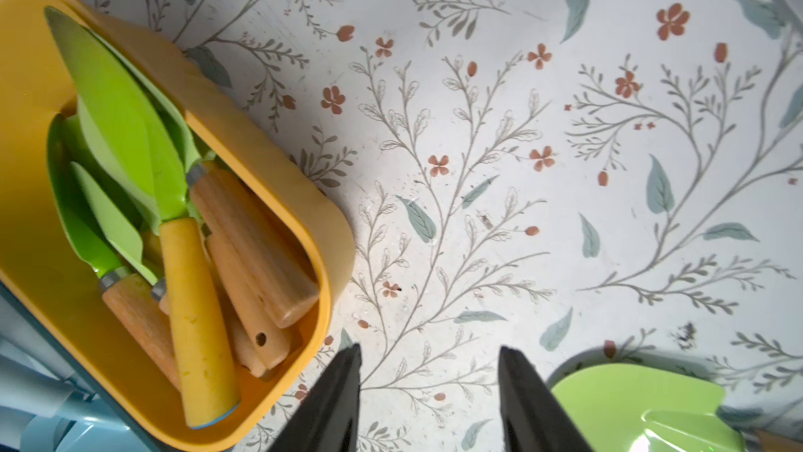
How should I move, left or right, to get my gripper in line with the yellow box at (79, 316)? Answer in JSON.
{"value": "left"}
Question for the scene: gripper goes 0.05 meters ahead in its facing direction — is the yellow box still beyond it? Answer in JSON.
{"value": true}
